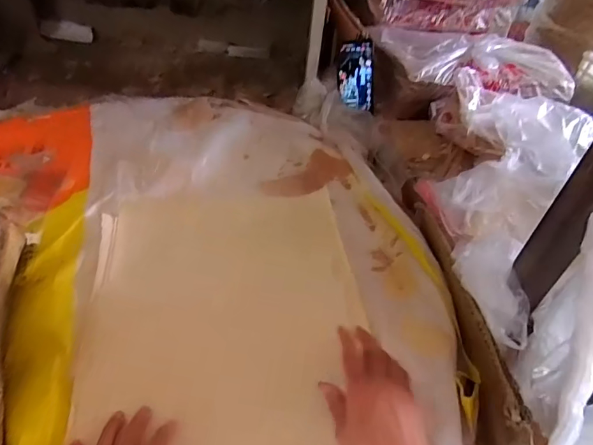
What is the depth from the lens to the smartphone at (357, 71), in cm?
87.9
